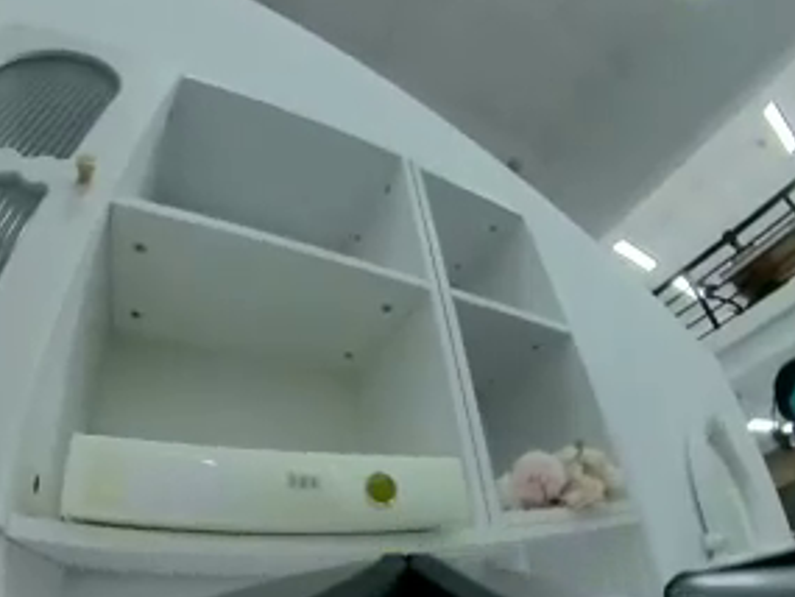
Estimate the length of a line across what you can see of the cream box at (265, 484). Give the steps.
True span: about 6.2 cm
Edges: (263, 534), (268, 450)
Apparent span = sqrt((268 - 263)^2 + (534 - 450)^2) = 84 px
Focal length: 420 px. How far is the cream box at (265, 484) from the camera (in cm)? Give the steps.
Distance = focal length * true span / apparent span = 420 * 6.2 / 84 = 31.0 cm
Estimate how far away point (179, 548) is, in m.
0.261
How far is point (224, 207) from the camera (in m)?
0.730
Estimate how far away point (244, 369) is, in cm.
60.0
